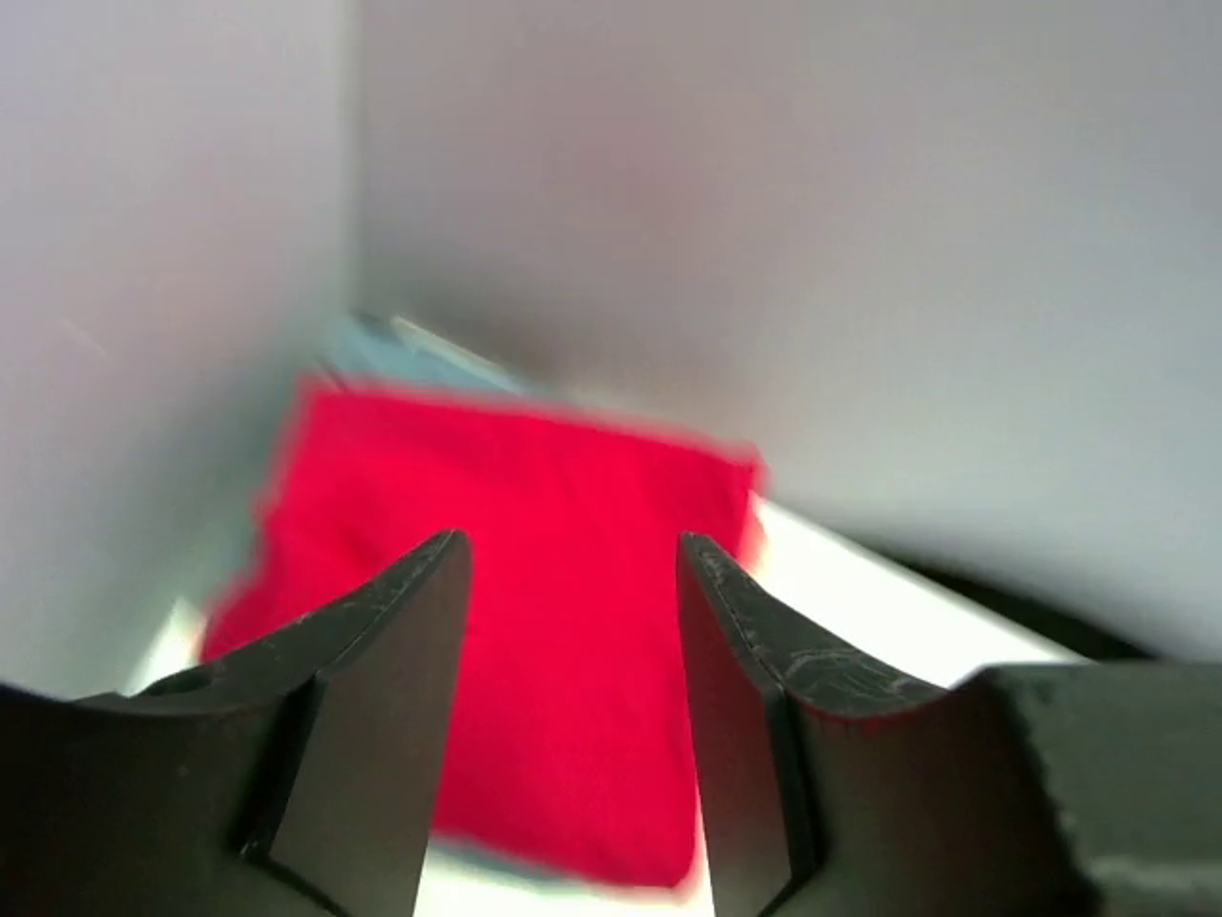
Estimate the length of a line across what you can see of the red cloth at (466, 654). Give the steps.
Physical size ≈ 18.4 cm
Endpoints: (435, 820), (513, 409)
Size in the image = √((513 - 435)² + (820 - 409)²) = 418 px
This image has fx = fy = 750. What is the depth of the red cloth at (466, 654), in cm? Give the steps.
Distance from the camera = focal length · physical size / size in the image = 750 · 18.4 / 418 = 33.0 cm
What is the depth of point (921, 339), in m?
0.377
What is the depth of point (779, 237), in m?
0.348
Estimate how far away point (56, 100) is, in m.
0.194
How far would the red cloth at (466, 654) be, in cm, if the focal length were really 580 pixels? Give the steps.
Distance from the camera = focal length · physical size / size in the image = 580 · 18.4 / 418 = 25.5 cm
